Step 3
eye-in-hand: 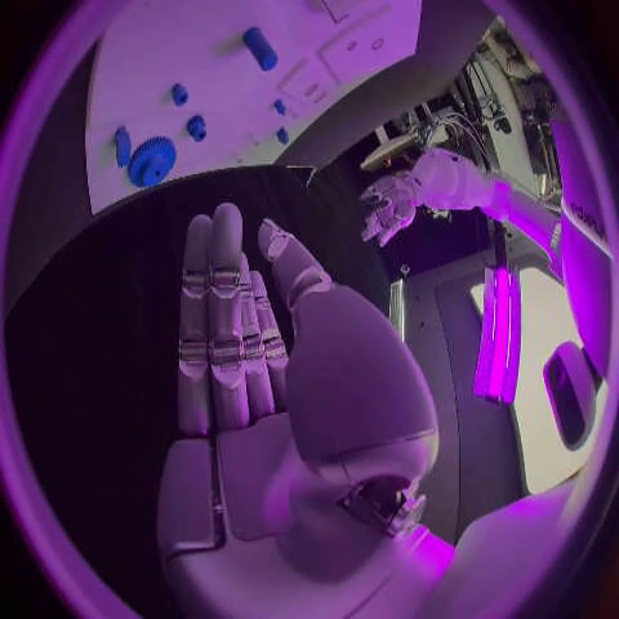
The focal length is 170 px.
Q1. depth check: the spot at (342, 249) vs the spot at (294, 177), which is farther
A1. the spot at (342, 249)

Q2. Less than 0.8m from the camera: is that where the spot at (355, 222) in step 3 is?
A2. no

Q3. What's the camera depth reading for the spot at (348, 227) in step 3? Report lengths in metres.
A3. about 1.7m

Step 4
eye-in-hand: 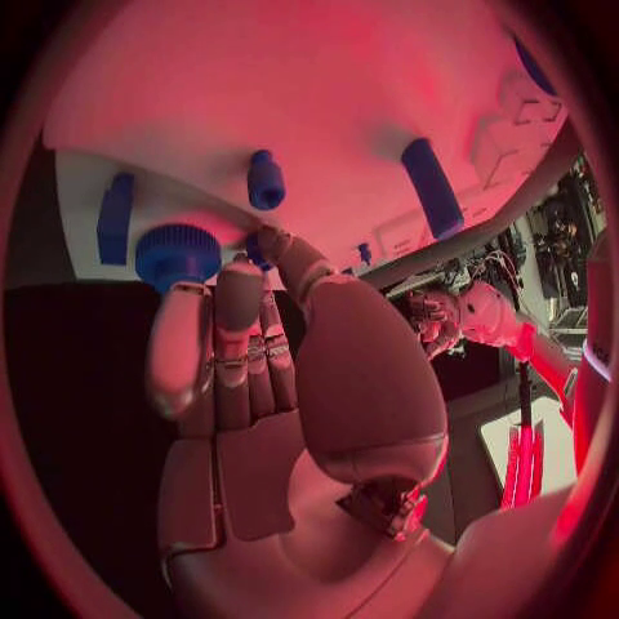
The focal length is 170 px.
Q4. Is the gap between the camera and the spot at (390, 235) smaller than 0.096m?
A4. no

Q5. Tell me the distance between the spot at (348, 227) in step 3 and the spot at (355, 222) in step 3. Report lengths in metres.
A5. about 0.3m

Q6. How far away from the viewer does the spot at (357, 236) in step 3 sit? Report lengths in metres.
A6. about 1.8m

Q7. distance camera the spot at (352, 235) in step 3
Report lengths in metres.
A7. about 1.7m

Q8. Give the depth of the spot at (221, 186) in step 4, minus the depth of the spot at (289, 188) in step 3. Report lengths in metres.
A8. -0.9m

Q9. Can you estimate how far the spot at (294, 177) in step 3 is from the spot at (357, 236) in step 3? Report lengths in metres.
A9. about 1.0m

